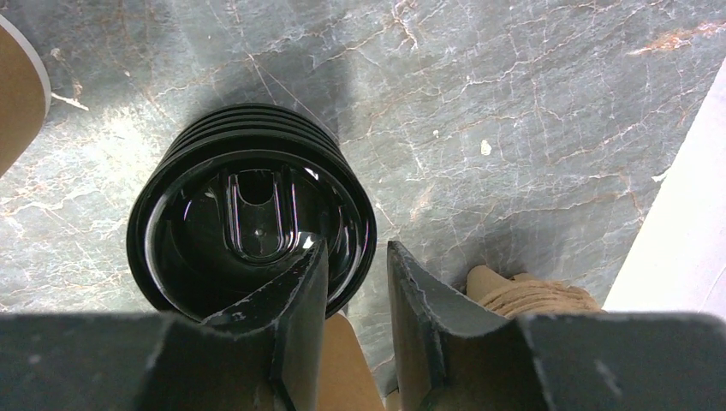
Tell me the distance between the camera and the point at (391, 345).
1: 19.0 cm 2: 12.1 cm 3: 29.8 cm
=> 3
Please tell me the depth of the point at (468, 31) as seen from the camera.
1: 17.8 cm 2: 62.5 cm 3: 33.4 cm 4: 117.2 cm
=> 1
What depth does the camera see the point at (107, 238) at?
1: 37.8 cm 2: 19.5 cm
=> 2
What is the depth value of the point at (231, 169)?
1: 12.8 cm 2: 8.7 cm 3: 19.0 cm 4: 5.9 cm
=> 1
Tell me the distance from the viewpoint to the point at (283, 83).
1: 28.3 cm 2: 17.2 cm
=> 2
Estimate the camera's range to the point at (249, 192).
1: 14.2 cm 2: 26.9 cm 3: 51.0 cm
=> 1
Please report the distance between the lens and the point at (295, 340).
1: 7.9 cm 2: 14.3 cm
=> 1
